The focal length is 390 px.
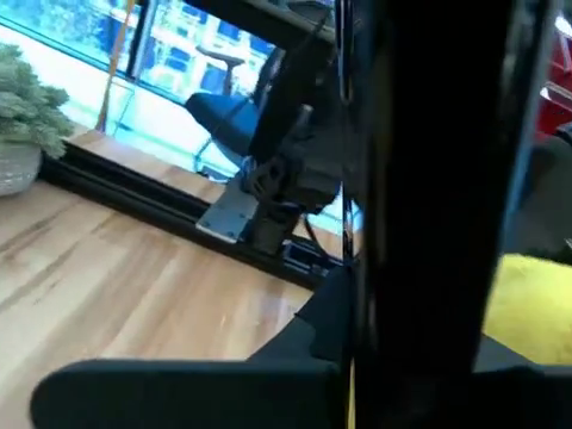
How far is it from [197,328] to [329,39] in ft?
1.020

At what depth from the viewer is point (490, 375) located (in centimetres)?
4.0

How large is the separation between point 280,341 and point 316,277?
0.409 m

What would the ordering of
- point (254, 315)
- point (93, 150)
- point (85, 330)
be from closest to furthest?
point (85, 330) < point (254, 315) < point (93, 150)

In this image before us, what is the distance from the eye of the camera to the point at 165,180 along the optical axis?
1.711 ft

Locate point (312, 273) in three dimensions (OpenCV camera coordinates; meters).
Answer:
(0.033, 0.072, 0.468)

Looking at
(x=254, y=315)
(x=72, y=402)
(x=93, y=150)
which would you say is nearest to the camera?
(x=72, y=402)

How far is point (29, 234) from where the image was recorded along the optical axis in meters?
0.374

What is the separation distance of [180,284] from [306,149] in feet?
0.623

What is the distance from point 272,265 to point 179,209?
0.129 meters

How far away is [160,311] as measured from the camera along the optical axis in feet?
1.169

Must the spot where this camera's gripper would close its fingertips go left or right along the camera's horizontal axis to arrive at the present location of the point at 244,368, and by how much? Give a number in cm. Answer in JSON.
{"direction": "left", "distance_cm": 2.3}

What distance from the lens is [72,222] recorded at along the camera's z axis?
1.338ft

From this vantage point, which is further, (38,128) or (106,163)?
(106,163)

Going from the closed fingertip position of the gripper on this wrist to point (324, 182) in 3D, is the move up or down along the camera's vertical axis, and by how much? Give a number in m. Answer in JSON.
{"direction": "up", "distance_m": 0.055}

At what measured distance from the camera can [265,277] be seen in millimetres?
453

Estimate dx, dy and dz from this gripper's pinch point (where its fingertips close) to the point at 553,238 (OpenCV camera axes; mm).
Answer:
(89, -10, 38)

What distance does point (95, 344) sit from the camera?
1.006 ft

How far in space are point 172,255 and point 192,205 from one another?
79 mm

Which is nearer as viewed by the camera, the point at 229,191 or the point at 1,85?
the point at 1,85

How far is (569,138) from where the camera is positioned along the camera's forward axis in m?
0.167

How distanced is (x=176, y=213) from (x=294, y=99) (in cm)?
18.8

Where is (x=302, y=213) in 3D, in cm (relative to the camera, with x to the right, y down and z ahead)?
(2.0, -0.1, 45.5)

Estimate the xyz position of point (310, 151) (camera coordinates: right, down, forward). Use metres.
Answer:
(0.027, -0.067, 0.416)

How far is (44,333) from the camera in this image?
0.299 metres

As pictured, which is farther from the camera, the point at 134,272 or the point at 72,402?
the point at 134,272

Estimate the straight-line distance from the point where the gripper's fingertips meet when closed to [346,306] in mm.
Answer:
33
